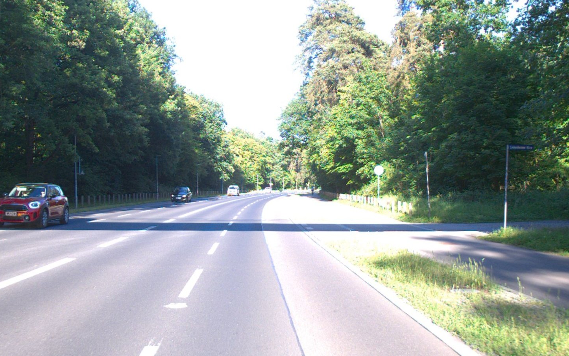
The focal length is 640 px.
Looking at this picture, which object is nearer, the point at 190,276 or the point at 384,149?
the point at 190,276

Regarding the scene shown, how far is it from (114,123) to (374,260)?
128 feet

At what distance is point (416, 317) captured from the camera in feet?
26.3

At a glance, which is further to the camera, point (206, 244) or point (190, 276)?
point (206, 244)

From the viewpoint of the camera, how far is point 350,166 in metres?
63.6

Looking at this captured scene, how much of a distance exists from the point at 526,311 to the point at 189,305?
4288mm

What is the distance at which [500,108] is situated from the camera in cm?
3707

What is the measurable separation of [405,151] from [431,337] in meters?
51.5

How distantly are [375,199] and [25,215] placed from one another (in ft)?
90.0

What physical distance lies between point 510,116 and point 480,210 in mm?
5955

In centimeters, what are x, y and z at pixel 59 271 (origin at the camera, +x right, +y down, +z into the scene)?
(-415, 164, 1155)

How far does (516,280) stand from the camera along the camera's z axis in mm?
11007

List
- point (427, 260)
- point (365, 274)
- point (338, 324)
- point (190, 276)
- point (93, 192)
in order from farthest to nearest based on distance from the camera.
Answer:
1. point (93, 192)
2. point (427, 260)
3. point (365, 274)
4. point (190, 276)
5. point (338, 324)

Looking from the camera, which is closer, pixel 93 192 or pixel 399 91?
pixel 93 192

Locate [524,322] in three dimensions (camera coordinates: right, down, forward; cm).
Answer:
(274, 157, 735)

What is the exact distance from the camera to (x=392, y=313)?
27.3 ft

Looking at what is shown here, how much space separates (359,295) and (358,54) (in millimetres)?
63714

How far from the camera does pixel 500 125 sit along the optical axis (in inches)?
1417

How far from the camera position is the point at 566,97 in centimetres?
2024

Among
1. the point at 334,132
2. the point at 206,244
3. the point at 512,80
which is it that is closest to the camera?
the point at 206,244

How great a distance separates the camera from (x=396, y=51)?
65380 millimetres

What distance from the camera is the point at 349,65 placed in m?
75.4

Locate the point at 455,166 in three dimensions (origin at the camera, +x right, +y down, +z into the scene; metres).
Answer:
(9.78, -0.62, 36.92)
